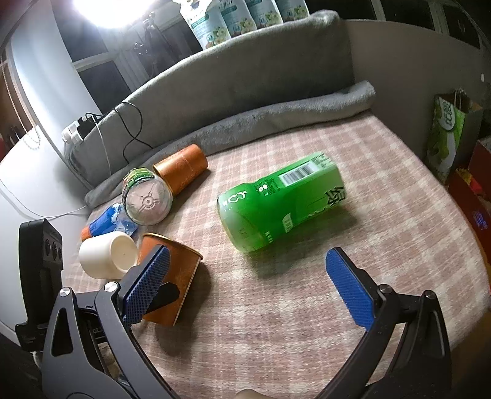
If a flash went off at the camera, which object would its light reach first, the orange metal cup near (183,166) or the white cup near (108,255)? The white cup
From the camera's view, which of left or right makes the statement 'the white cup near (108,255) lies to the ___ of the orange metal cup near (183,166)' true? Left
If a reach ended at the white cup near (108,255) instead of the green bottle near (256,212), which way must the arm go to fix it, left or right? Right
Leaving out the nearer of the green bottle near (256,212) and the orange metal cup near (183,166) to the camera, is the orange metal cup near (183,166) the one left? Yes
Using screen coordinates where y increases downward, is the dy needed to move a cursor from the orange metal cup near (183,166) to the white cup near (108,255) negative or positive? Positive
